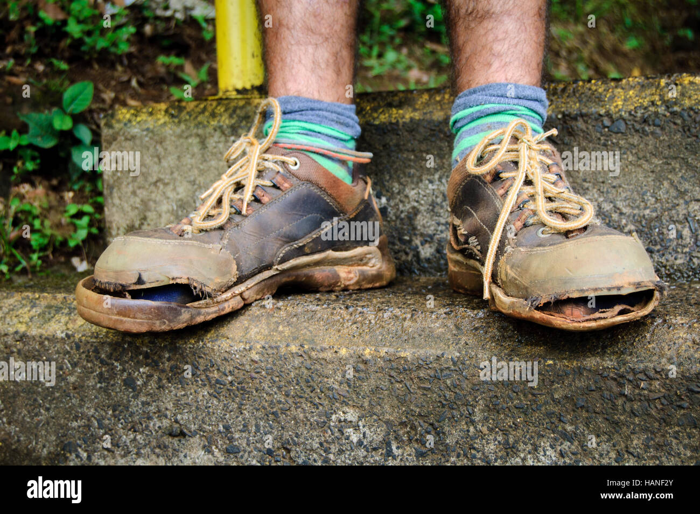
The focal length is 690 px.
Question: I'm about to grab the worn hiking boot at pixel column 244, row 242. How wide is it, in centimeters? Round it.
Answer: Approximately 13 cm

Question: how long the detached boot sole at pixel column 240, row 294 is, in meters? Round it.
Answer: Approximately 0.27 m

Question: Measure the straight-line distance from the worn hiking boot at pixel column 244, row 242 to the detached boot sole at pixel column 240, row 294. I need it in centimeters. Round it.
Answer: Approximately 5 cm

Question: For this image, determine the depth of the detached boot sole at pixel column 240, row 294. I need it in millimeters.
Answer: Approximately 594 mm

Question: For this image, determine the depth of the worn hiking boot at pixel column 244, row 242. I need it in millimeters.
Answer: Approximately 594 mm

